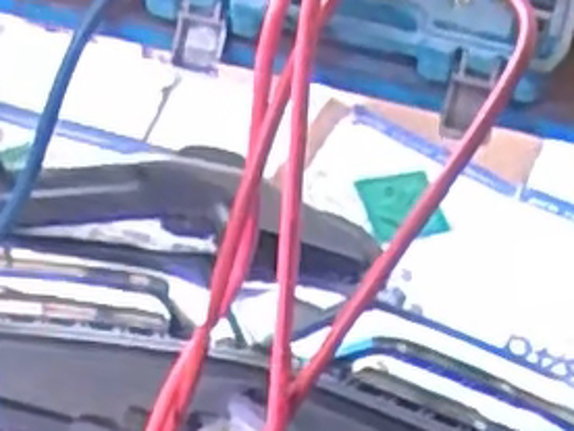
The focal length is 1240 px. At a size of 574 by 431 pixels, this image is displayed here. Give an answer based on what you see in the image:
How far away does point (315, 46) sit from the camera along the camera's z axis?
78.6cm

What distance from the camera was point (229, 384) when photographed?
4.169 feet

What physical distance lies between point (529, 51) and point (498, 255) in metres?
0.77

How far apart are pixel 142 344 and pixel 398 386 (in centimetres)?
25.9

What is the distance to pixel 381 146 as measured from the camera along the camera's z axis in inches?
61.96

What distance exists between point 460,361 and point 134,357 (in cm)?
35.1

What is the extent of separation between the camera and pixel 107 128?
164.2cm

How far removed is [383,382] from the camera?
1.25 metres

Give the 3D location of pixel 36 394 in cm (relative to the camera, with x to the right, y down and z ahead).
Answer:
(-24.2, 17.3, 124.3)

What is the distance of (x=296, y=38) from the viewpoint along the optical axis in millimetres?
773

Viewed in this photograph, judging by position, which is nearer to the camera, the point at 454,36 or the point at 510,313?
the point at 454,36

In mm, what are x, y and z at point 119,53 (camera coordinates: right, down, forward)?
(-211, -206, 1583)

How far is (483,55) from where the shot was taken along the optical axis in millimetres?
759

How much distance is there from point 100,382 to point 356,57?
0.57 meters

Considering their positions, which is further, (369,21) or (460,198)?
(460,198)

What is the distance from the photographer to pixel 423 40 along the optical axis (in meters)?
0.77

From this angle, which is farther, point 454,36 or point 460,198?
point 460,198

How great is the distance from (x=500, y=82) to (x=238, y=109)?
85.4 centimetres

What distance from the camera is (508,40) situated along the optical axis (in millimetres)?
768

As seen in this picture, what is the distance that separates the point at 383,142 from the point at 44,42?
1.512 ft

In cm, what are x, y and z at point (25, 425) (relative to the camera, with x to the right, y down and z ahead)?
(-24.9, 20.1, 123.2)
